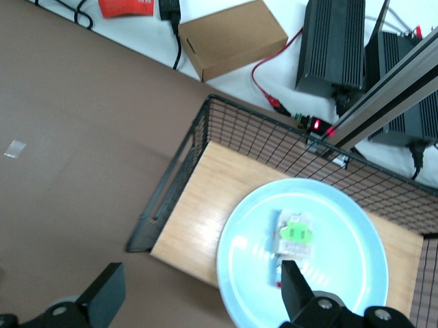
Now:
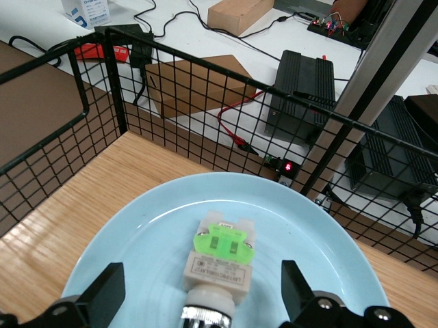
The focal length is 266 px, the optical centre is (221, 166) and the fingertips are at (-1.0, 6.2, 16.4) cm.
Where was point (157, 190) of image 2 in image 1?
[249, 196]
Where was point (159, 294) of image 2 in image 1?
[262, 255]
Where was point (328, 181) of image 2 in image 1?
[353, 147]
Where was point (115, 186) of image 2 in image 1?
[215, 189]
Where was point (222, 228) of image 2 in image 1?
[294, 222]
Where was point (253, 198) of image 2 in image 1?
[306, 190]
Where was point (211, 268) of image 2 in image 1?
[292, 247]
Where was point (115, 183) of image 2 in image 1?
[214, 187]
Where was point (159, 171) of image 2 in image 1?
[240, 174]
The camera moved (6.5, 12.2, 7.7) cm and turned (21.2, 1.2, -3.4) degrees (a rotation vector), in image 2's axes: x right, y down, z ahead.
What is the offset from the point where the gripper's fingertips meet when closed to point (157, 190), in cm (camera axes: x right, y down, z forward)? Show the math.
Same point in image 1: (249, 196)
Lens distortion: small
With the camera's turn undone = (249, 196) rotated by (-21.2, -1.2, 3.4) degrees = (241, 307)
Disparity in y = 307 - 190 = 117 px
Pixels from centre = 307 - 166 = 141 px
Depth = (focal length · move down - pixels from centre · move ahead) / disparity = (266 · 12.2 - 141 · 7.7) / 117 = (3245.2 - 1085.7) / 117 = 2159.5 / 117 = 18.5 cm
Right of the camera = (x - centre x) · depth / focal length = (157 - 221) · 18.5 / 266 = -4.5 cm
Down from the camera = (y - centre y) · depth / focal length = (190 - 166) · 18.5 / 266 = 1.7 cm
From the fingertips = (right, down, depth) - fingertips = (-4.5, 1.7, 18.5) - (-1.0, 6.2, 16.4) = (-3.5, -4.5, 2.1) cm
Between the fingers? no
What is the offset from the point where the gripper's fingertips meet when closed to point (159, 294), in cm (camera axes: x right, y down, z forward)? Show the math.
Same point in image 1: (262, 255)
Lens distortion: small
With the camera's turn undone = (262, 255) rotated by (-21.2, -1.2, 3.4) degrees = (255, 389)
Disparity in x = 255 - 159 = 96 px
Pixels from centre = 255 - 221 = 34 px
Depth = (focal length · move right - pixels from centre · move ahead) / disparity = (266 · 6.5 - 34 · 7.7) / 96 = (1729 - 261.8) / 96 = 1467.2 / 96 = 15.3 cm
Right of the camera = (x - centre x) · depth / focal length = (159 - 221) · 15.3 / 266 = -3.6 cm
Down from the camera = (y - centre y) · depth / focal length = (294 - 166) · 15.3 / 266 = 7.4 cm
From the fingertips = (right, down, depth) - fingertips = (-3.6, 7.4, 15.3) - (-1.0, 6.2, 16.4) = (-2.6, 1.2, -1.1) cm
Between the fingers? maybe
